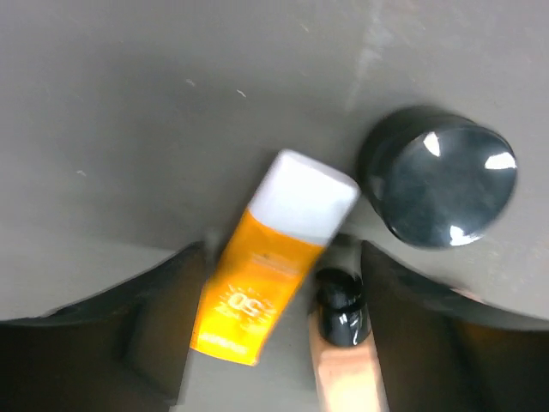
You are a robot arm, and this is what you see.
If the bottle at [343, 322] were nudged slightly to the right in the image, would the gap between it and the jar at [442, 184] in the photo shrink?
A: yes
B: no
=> A: yes
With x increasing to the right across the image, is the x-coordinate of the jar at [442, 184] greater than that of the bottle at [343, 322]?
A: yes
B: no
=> A: yes
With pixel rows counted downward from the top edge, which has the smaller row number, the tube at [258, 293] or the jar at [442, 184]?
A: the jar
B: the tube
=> A: the jar
